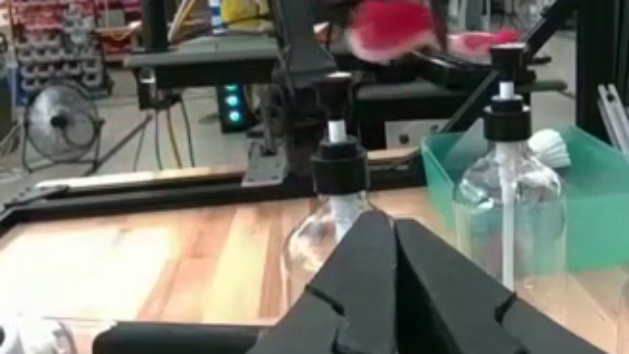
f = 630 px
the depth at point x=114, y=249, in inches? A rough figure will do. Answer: 28
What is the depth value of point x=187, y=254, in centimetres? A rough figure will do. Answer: 68
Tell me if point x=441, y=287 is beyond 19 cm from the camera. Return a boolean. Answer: false
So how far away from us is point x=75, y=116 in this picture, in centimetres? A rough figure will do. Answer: 387
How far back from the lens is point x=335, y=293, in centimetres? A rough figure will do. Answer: 8
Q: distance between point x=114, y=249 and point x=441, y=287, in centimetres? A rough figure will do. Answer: 68
